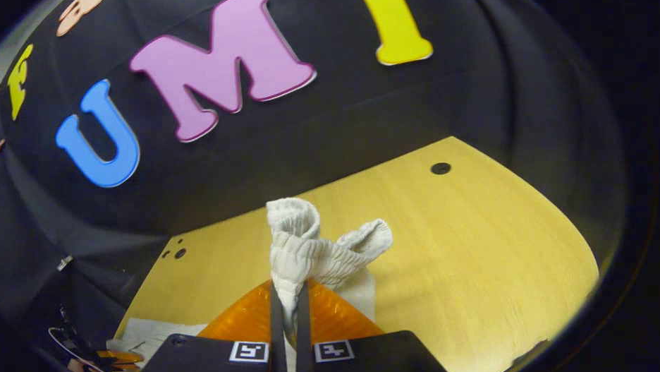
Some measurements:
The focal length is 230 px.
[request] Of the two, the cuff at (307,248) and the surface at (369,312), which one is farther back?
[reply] The surface at (369,312) sits farther back.
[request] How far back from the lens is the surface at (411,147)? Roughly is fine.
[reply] Approximately 62 cm.
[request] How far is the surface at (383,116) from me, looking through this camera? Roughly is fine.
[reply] About 52 cm from the camera.
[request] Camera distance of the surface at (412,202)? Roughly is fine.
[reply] About 47 cm from the camera.
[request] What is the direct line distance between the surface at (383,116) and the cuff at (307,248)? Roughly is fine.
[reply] Approximately 48 cm.
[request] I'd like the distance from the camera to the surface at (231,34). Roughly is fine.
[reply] The surface at (231,34) sits about 31 cm away.
